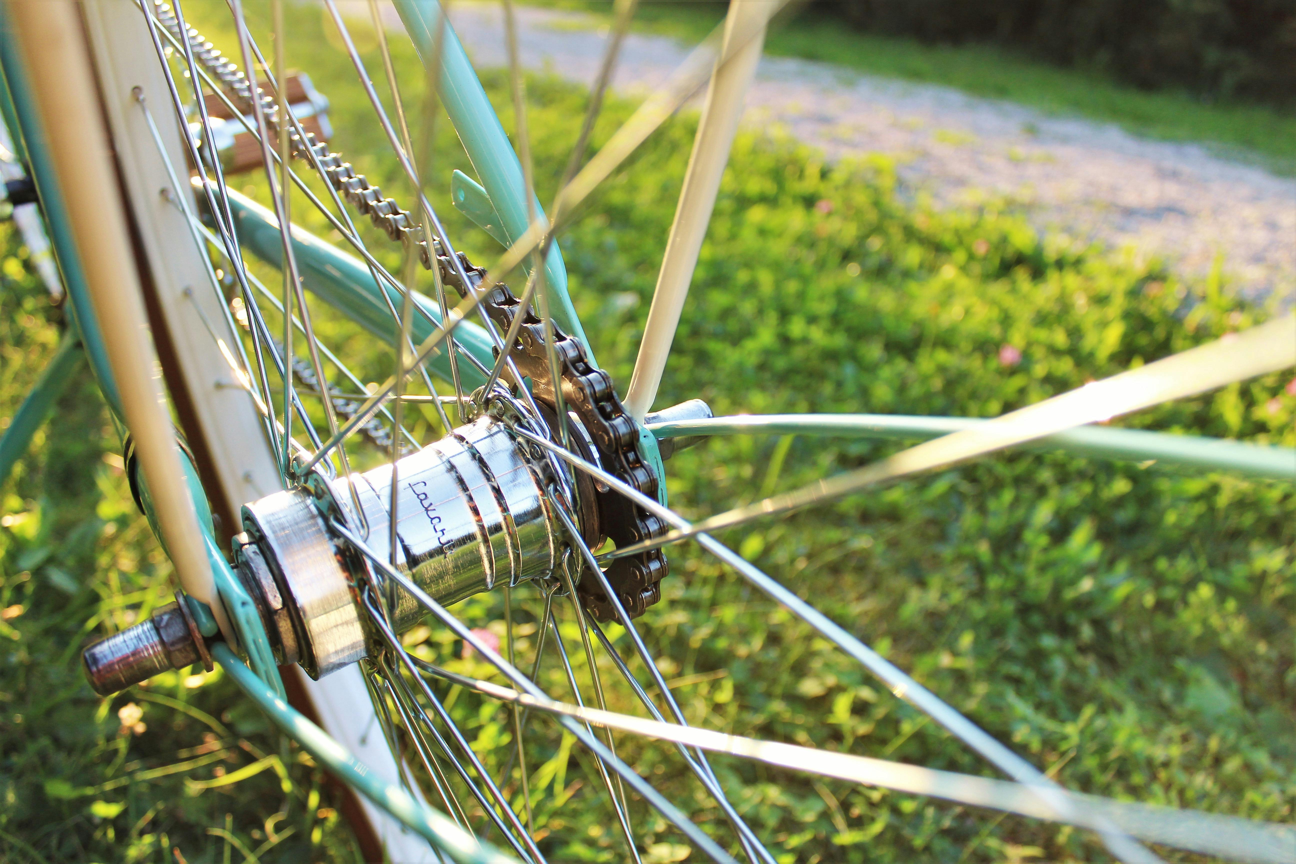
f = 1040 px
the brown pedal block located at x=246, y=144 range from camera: 73.8cm
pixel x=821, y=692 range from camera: 82.5cm
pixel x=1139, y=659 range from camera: 87.3cm
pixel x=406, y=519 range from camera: 39.9cm
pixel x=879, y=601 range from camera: 90.8cm
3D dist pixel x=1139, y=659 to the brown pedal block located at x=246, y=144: 81.2cm
